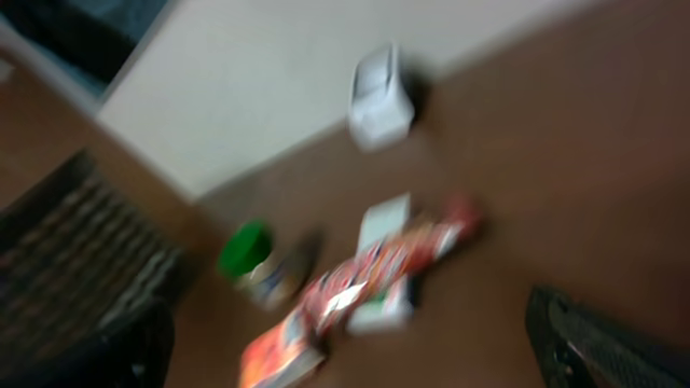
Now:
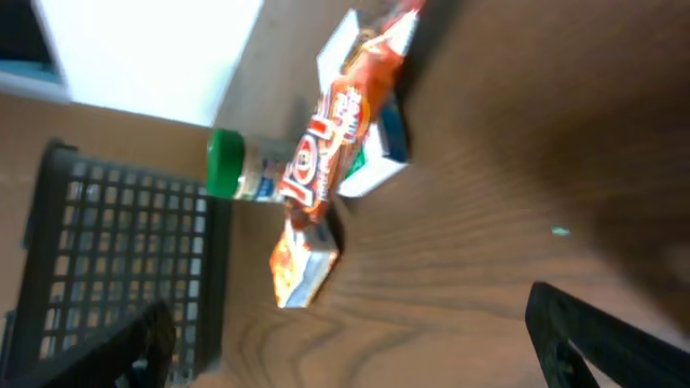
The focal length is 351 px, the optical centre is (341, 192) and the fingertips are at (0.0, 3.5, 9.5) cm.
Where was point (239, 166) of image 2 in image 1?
[262, 257]
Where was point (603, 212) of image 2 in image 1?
out of view
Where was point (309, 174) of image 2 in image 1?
[332, 301]
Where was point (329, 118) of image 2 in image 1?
[370, 266]
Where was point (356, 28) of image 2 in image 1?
[403, 212]
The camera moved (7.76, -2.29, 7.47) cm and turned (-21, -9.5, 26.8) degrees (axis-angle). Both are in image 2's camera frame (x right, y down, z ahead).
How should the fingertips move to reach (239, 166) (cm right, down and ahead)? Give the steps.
In image 1: (262, 257)
Lens distortion: small
Corrected for the turn = (262, 257) rotated by (21, 9.5, -26.8) degrees = (328, 146)
Shift in x = 328 - 239 = 89 px
Pixels from centre = 328 - 341 = -13 px
Depth = (focal length * move right - pixels from centre * move ahead) / shift = (351 * 7.76 - (-13) * 7.47) / 89 = (2723.76 - (-97.11)) / 89 = 2820.87 / 89 = 31.7 cm
Right of the camera = (x - centre x) * depth / focal length = (239 - 341) * 31.7 / 351 = -9.2 cm
Down from the camera = (y - centre y) * depth / focal length = (166 - 192) * 31.7 / 351 = -2.3 cm
From the fingertips = (right, down, depth) - fingertips = (-9.2, -2.3, 31.7) - (0.0, 3.5, 9.5) = (-9.2, -5.8, 22.2) cm
Is that point where the fingertips would close? no
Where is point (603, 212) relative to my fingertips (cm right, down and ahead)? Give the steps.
In image 1: out of view, so can't triangulate
Depth: about 11.1 cm
Right of the camera = (x - centre x) * depth / focal length = (603 - 341) * 11.1 / 351 = 8.3 cm
Down from the camera = (y - centre y) * depth / focal length = (212 - 192) * 11.1 / 351 = 0.6 cm
From the fingertips = (right, down, depth) - fingertips = (8.3, 0.6, 11.1) - (0.0, 3.5, 9.5) = (8.3, -2.9, 1.6) cm
Is that point where the fingertips would close? no
